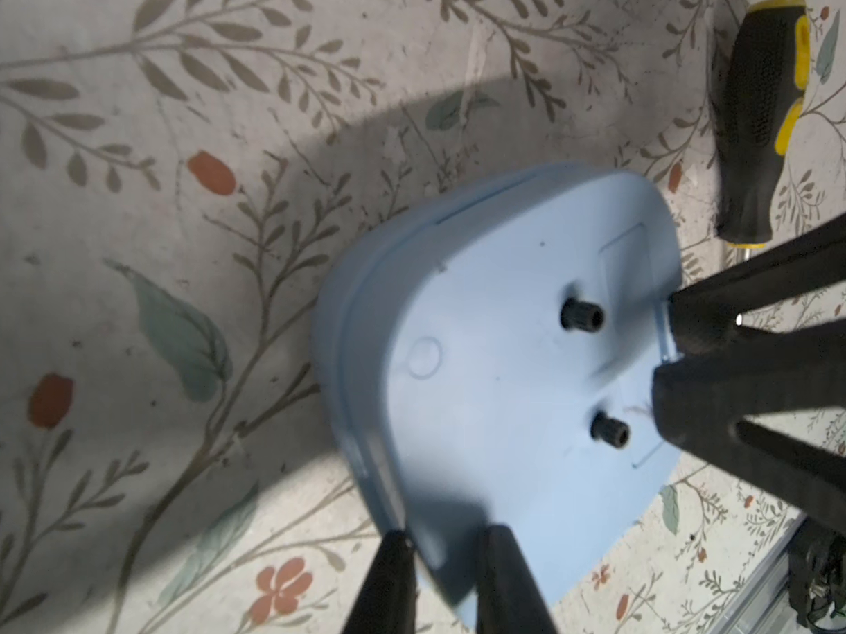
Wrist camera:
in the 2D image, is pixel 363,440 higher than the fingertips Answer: yes
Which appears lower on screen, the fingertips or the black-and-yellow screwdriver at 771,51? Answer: the fingertips
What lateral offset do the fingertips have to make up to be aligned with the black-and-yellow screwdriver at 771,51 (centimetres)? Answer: right by 11.4
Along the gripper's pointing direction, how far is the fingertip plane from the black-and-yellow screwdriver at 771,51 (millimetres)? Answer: 114
